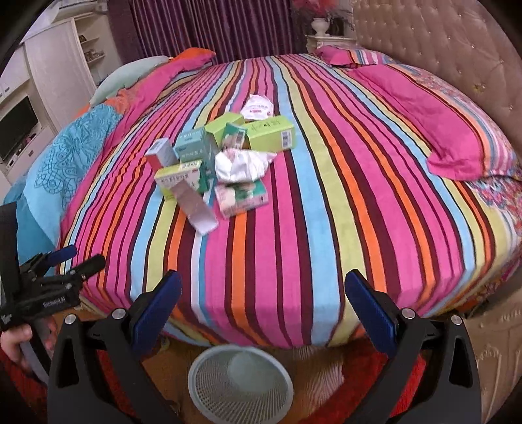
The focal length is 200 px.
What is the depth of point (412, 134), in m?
0.35
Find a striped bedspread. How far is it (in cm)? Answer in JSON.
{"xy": [356, 198], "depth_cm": 27.5}
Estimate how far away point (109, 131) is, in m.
0.52
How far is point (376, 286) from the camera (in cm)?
20.4
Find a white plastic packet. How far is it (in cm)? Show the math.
Position in the image: (236, 165)
Opposite edges: (215, 166), (268, 166)
Size in pixels = 268 - 215 = 53 px
True size ≈ 7.6 cm
Depth = focal length × true size / size in pixels = 200 × 7.6 / 53 = 28.7 cm
